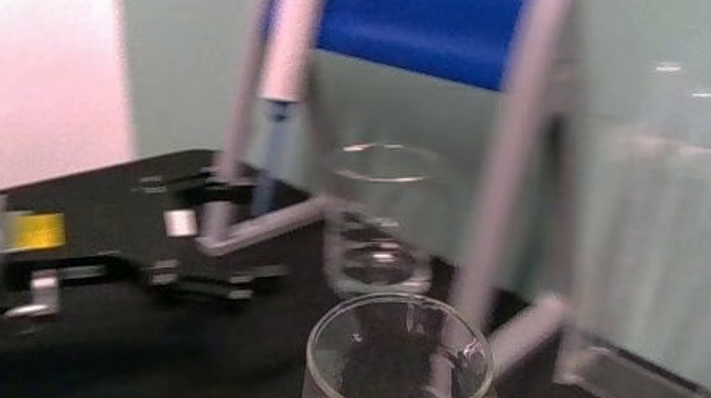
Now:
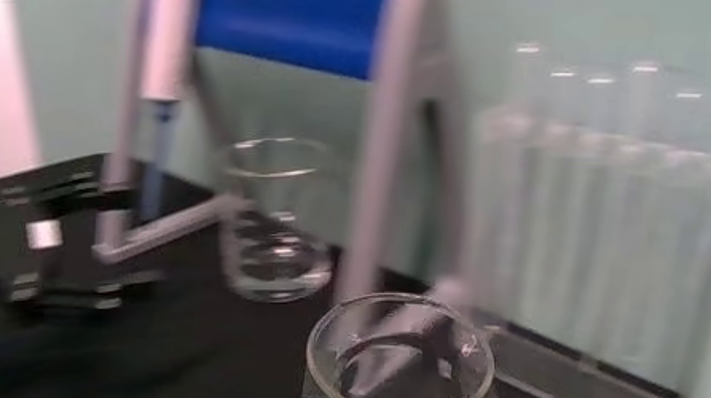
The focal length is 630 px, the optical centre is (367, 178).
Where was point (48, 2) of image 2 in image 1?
[158, 2]
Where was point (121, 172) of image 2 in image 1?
[232, 168]
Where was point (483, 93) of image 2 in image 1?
[605, 109]
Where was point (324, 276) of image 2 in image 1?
[424, 284]
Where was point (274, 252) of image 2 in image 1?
[374, 256]
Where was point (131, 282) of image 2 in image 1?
[260, 275]
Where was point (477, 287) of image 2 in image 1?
[586, 307]
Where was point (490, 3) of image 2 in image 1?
[620, 19]
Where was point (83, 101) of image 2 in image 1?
[184, 97]
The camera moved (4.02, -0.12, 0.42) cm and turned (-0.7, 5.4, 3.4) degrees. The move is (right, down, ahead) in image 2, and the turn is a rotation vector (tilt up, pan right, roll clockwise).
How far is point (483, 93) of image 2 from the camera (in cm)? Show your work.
Same point in image 1: (605, 109)
Lens distortion: small
With the camera's turn undone = (605, 109) rotated by (0.7, -5.4, -3.4) degrees = (535, 92)
Disparity in x = 535 − 483 = 52 px
Pixels from centre = 535 − 367 = 168 px
Depth = (focal length × move right − pixels from centre × move ahead) / disparity = (630 × 4.02 − 168 × 0.42) / 52 = (2532.6 − 70.56) / 52 = 2462.04 / 52 = 47.3 cm
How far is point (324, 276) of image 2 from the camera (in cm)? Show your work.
Same point in image 1: (424, 284)
Lens distortion: small
With the camera's turn undone = (424, 284) rotated by (0.7, -5.4, -3.4) degrees = (370, 274)
Disparity in x = 370 − 324 = 46 px
Pixels from centre = 370 − 367 = 3 px
Depth = (focal length × move right − pixels from centre × move ahead) / disparity = (630 × 4.02 − 3 × 0.42) / 46 = (2532.6 − 1.26) / 46 = 2531.34 / 46 = 55.0 cm
